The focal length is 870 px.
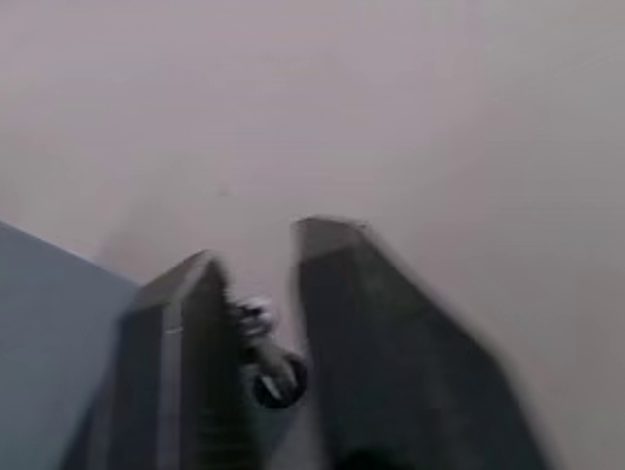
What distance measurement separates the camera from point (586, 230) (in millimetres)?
183

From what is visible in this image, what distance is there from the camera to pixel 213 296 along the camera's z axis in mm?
96

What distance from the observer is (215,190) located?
206 millimetres

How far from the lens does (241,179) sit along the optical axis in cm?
20.6

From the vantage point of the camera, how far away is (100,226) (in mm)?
209

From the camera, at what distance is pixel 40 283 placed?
13.3cm

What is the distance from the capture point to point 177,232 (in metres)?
0.201

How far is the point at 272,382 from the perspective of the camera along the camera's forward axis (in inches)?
4.16
